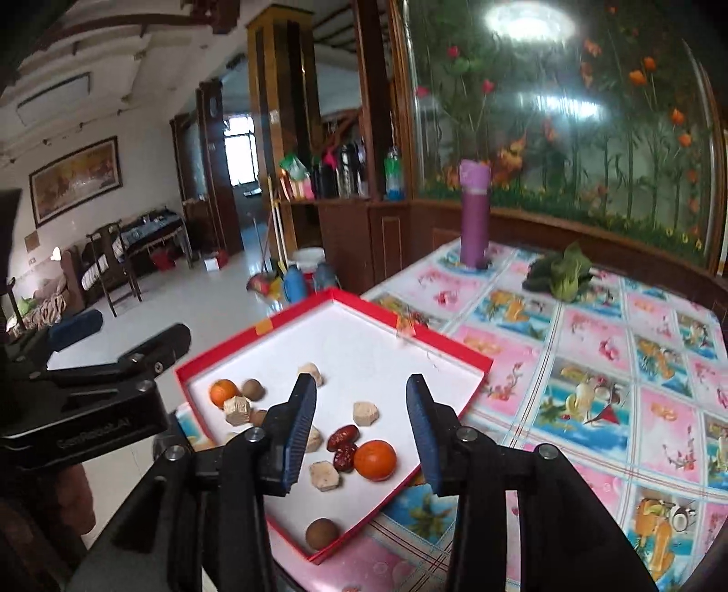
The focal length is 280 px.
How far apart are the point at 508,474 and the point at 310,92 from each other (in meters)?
2.467

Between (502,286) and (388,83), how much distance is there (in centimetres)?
160.6

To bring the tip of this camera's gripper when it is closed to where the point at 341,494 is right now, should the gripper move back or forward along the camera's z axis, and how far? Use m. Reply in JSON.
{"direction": "forward", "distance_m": 0.057}

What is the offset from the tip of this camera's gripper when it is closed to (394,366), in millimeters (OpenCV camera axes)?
(38, 31, 185)

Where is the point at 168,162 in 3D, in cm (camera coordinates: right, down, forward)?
(-323.6, -244.7, 341.8)

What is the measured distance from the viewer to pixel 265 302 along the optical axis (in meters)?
2.120

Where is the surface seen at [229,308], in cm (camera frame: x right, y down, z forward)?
(-106.0, 0.2, 209.1)

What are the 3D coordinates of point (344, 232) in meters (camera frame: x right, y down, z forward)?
(-0.098, -0.461, 1.663)

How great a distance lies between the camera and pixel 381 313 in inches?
14.71

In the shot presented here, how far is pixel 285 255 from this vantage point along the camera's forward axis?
2169 millimetres

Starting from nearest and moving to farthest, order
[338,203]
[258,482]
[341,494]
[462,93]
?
[258,482] < [341,494] < [462,93] < [338,203]

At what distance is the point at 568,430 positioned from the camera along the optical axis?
0.204 metres

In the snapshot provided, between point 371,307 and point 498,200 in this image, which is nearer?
point 371,307

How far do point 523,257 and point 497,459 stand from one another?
2.132ft

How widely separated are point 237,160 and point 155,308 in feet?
10.987

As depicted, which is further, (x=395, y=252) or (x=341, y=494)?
(x=395, y=252)

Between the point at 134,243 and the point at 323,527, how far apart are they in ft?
11.833

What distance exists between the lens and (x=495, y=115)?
1.010 m

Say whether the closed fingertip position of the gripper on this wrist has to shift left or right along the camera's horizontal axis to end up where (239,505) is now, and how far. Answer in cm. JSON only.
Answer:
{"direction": "left", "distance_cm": 3.0}

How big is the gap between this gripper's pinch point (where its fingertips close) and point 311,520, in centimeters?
13.6

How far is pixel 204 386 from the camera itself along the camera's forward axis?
0.289 metres

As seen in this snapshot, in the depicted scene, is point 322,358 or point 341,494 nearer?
point 341,494

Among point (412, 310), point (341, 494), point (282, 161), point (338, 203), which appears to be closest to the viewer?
point (341, 494)

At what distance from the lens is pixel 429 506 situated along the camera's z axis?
173 millimetres

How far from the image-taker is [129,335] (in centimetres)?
181.6

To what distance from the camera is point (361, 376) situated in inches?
11.96

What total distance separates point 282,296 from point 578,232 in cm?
203.7
